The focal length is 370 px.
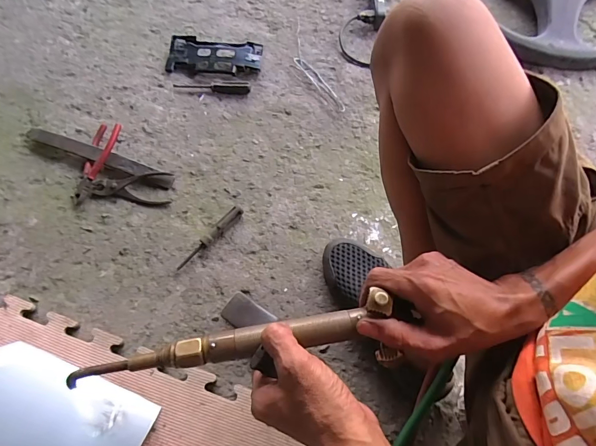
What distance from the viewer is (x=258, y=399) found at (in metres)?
0.30

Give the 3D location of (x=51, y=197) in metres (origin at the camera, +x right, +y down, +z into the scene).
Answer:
(-0.462, -0.048, 0.701)

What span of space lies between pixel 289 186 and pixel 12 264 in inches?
19.74

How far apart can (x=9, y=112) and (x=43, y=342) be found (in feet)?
1.69

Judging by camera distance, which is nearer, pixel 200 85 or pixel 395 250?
pixel 395 250

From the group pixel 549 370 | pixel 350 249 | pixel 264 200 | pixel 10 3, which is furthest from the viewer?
pixel 10 3

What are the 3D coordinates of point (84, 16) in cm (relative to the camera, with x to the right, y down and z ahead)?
(-51.6, -50.1, 90.2)

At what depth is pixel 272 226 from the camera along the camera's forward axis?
68.1cm

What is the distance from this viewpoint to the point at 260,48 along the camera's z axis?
2.757 feet

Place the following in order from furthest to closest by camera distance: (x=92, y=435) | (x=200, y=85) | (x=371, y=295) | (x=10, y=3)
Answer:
(x=10, y=3) → (x=200, y=85) → (x=92, y=435) → (x=371, y=295)

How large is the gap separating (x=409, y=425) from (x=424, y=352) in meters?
0.19

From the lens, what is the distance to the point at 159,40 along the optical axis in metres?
0.88

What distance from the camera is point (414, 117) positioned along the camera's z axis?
35.4 cm

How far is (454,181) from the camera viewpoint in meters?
0.35

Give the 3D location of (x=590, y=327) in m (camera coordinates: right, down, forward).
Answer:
(0.208, 0.074, 0.265)

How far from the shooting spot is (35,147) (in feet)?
2.44

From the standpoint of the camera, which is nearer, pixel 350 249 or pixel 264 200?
pixel 350 249

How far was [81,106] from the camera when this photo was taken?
30.84 inches

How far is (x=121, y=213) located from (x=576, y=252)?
67.3 centimetres

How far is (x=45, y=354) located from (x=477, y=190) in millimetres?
595

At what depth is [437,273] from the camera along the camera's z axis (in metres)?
0.32

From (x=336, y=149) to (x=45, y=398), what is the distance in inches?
24.45
